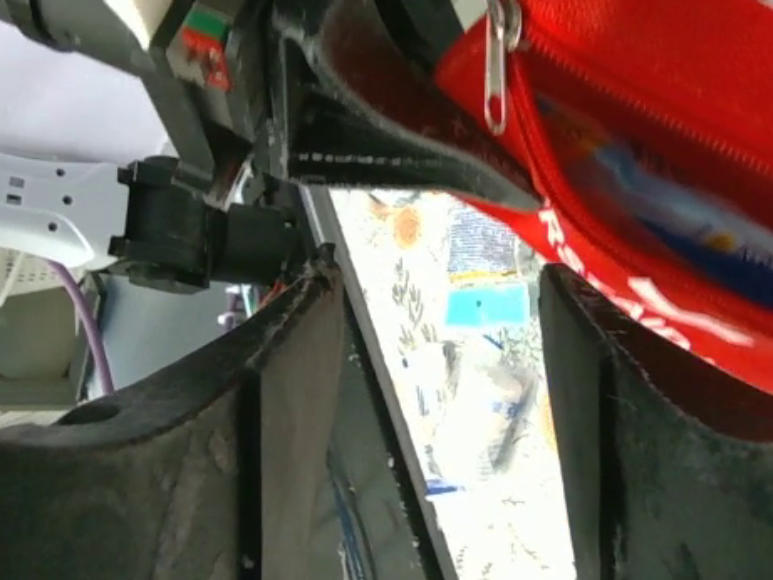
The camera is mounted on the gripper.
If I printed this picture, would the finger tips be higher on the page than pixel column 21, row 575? Yes.
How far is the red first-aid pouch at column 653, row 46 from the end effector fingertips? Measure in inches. About 2.5 inches from the red first-aid pouch at column 653, row 46.
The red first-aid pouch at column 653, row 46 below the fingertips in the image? No.
